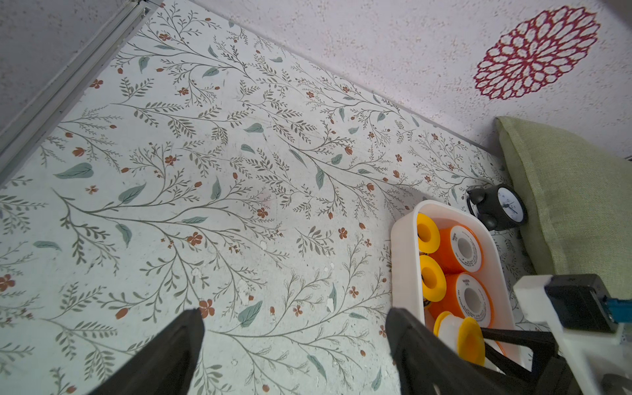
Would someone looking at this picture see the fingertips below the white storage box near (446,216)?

Yes.

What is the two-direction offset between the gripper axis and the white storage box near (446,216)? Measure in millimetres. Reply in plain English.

Move 239 mm right and 103 mm down.

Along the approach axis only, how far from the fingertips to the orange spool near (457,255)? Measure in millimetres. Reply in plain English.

About 194 mm, forward only.

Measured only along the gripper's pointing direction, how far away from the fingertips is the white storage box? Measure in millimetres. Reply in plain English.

Roughly 246 mm.

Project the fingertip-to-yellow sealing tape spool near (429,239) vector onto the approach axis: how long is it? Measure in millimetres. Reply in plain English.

About 207 mm along the axis.

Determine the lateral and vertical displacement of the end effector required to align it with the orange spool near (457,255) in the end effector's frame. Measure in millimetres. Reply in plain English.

Move the gripper 235 mm right and 136 mm down.

